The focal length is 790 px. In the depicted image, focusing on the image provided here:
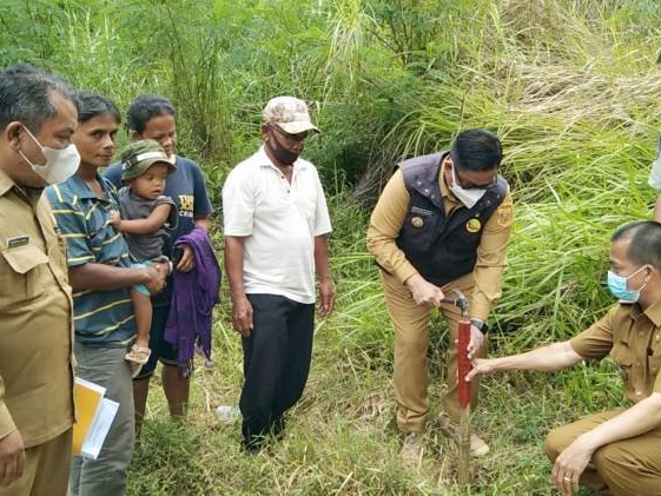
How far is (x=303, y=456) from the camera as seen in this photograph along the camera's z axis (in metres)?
3.61

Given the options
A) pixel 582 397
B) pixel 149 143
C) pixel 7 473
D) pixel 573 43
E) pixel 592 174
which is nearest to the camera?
pixel 7 473

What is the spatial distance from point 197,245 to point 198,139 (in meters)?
3.42

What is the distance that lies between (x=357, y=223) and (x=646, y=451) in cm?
346

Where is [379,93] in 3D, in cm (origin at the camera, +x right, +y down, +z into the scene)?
(39, -122, 623)

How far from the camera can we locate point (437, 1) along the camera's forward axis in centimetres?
595

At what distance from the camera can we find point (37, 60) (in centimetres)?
617

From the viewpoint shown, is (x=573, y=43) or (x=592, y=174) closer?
(x=592, y=174)

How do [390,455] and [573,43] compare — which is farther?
[573,43]

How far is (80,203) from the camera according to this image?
2.85 meters

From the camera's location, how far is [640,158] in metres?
5.11

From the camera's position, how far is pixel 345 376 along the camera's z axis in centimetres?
461

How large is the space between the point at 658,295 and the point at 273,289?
1654mm

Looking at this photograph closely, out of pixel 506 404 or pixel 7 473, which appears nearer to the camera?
pixel 7 473

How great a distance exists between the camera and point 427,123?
594 centimetres

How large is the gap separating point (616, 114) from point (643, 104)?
23 cm

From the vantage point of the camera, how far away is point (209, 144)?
22.4ft

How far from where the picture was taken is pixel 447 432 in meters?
3.96

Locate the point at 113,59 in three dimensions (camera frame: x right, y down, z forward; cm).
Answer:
(-183, -159, 675)

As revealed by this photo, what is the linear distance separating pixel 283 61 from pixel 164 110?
3.64 meters

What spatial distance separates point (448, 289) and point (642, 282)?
1.08m

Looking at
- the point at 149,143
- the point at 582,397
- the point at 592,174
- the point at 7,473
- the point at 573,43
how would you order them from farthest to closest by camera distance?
the point at 573,43
the point at 592,174
the point at 582,397
the point at 149,143
the point at 7,473

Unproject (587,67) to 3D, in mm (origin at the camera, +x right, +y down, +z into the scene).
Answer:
(2048, -1437, 6257)
